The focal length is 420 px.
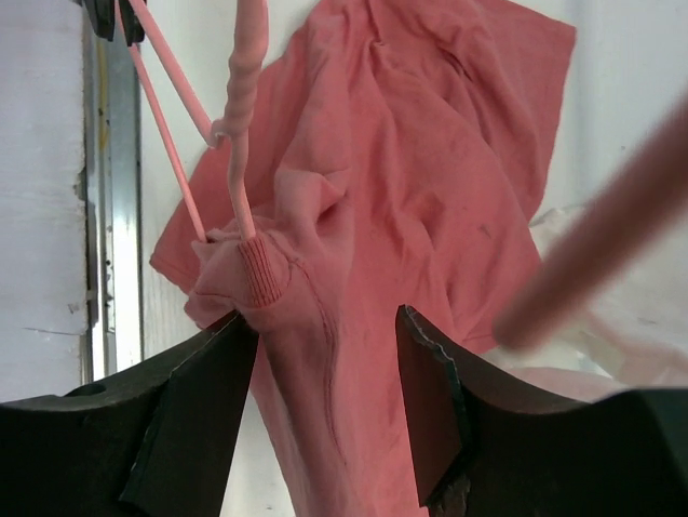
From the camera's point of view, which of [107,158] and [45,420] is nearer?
[45,420]

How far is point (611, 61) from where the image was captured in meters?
0.500

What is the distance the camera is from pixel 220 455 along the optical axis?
104 millimetres

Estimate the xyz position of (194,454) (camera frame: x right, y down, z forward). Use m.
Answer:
(-0.031, 0.041, 0.086)

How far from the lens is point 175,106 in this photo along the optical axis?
0.372 metres

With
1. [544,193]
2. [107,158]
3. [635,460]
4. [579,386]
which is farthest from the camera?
[544,193]

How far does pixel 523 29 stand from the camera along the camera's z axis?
45.9 centimetres

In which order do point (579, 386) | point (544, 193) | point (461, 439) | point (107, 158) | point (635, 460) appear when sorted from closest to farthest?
point (635, 460), point (461, 439), point (579, 386), point (107, 158), point (544, 193)

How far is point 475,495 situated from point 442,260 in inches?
12.65

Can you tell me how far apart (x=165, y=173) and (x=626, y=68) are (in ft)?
1.761

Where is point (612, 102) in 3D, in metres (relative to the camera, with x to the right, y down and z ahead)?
(0.321, -0.186, 0.500)

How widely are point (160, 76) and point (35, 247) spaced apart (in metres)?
0.177

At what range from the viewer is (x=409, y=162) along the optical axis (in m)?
0.400

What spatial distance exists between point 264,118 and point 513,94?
0.842ft

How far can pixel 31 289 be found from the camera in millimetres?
340

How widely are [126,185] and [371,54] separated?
0.838 feet

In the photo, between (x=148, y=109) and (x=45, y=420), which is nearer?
(x=45, y=420)

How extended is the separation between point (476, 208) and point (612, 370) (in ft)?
0.590

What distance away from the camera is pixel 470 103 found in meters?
0.426

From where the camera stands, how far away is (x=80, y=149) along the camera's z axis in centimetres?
35.0

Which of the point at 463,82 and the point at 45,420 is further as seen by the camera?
the point at 463,82

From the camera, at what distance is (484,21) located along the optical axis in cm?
42.6

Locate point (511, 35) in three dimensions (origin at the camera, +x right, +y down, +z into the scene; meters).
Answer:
(0.180, -0.239, 0.452)
